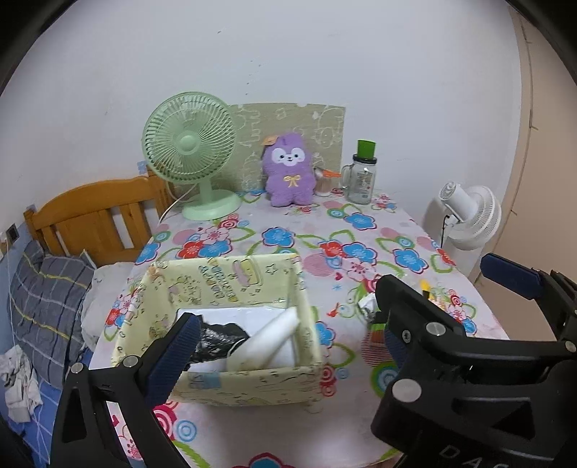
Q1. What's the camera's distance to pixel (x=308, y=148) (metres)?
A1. Around 0.643m

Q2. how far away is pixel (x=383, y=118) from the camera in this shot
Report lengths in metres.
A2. Around 0.597m

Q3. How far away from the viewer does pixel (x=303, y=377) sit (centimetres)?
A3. Around 15.4cm

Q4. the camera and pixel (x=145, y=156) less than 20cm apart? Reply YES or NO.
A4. NO

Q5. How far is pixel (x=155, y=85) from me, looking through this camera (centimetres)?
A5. Around 42.9cm

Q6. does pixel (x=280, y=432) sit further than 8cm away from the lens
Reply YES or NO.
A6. YES

